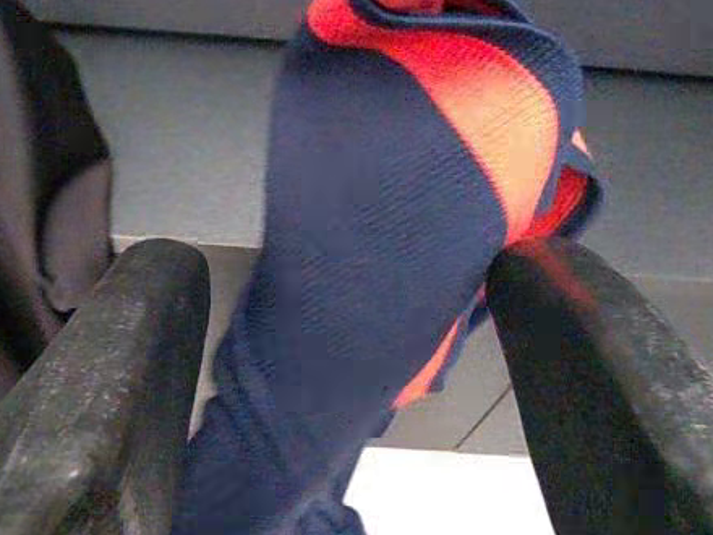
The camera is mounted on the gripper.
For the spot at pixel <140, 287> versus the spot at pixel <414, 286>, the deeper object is the spot at pixel <414, 286>.
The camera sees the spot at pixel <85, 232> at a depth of 33.4 cm.
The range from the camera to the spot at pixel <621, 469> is 6.6 cm.
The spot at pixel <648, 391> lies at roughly 6.4 cm from the camera.
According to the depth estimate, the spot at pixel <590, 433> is 7.2 cm from the camera.
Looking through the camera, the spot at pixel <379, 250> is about 10.1 cm away.
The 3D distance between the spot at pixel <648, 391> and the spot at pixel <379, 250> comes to 4.6 cm.
